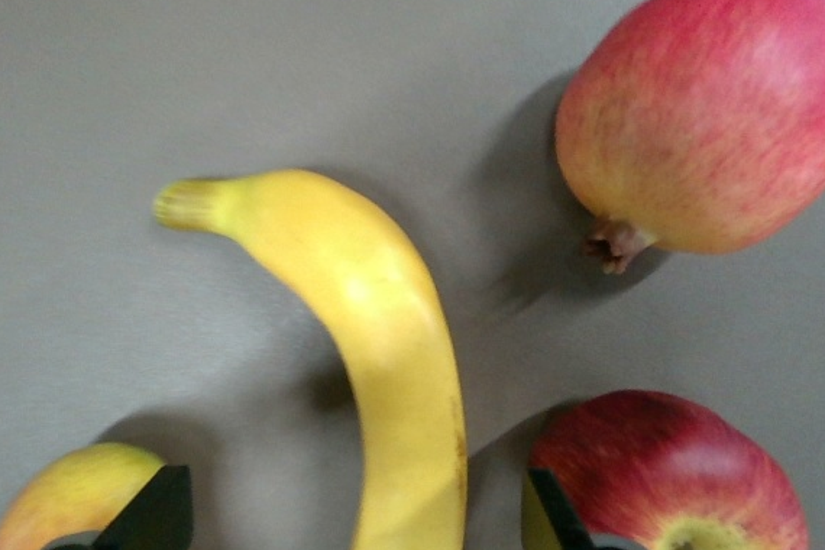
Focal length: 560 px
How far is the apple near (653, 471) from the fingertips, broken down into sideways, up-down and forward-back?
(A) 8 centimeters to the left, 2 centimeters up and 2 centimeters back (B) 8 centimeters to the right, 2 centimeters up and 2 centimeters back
B
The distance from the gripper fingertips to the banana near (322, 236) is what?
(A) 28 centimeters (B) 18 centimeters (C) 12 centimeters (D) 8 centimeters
D
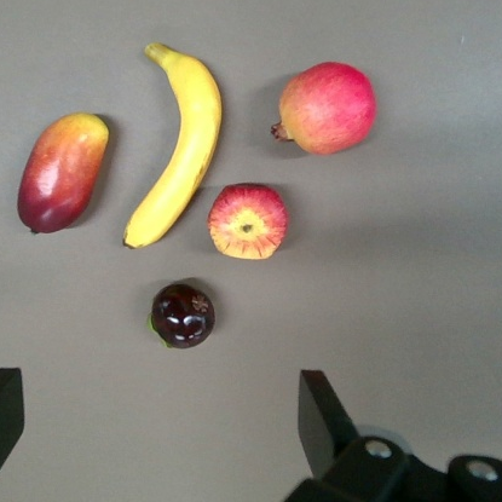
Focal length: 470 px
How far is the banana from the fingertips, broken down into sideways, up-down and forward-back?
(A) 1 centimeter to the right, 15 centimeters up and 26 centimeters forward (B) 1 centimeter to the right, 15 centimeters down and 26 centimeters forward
A
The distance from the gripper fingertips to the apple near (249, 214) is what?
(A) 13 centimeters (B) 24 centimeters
B
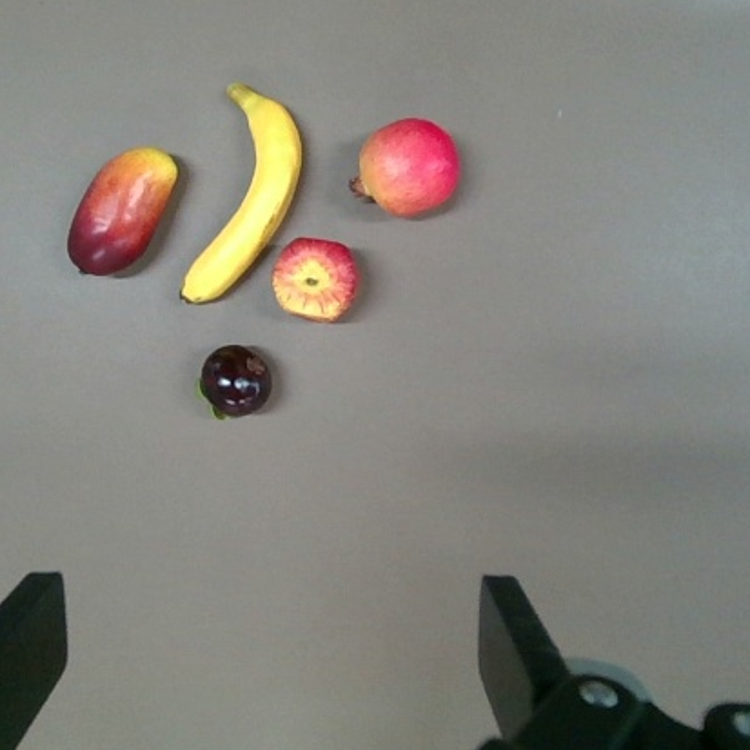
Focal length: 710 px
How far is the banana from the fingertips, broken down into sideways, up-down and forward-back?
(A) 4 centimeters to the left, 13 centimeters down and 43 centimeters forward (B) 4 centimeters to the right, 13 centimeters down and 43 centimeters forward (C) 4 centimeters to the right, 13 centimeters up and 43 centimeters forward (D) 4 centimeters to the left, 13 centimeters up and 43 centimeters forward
D
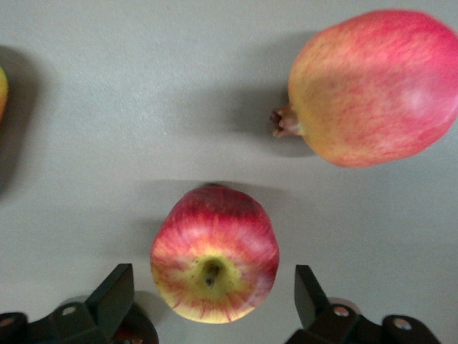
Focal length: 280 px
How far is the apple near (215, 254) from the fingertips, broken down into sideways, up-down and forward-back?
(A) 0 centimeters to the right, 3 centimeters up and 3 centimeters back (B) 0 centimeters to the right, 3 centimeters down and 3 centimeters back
A
